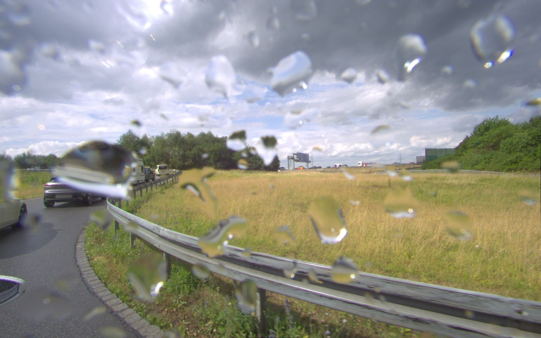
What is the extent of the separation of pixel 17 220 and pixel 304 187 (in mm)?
17420

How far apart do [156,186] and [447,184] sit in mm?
25006

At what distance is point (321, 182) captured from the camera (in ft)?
86.3

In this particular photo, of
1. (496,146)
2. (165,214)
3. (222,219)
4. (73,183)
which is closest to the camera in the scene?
(222,219)

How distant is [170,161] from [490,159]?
71715 mm

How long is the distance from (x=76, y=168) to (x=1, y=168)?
20226 mm

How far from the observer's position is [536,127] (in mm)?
50985

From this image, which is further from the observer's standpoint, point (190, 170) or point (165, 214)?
point (190, 170)

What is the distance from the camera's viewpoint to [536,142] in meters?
46.6

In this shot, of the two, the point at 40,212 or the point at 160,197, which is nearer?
the point at 40,212

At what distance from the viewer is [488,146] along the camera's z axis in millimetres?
54683

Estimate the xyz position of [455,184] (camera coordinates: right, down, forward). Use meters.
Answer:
(16.23, 0.84, 24.35)

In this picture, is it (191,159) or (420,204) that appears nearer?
(420,204)

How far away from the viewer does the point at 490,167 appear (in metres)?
47.6

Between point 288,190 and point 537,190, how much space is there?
18110mm

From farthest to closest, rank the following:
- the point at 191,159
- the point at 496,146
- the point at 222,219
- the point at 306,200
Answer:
the point at 191,159, the point at 496,146, the point at 306,200, the point at 222,219

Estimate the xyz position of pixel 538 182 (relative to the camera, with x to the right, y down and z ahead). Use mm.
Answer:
(22456, 654, 23246)

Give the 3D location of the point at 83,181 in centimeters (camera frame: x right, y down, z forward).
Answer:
(-878, 32, 1297)

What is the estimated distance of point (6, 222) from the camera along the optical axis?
7141 mm

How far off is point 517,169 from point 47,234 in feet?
190

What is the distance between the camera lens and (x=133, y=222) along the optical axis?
16.9 feet

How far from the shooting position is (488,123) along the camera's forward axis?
5919 centimetres

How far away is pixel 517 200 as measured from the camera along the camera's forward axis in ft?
54.3
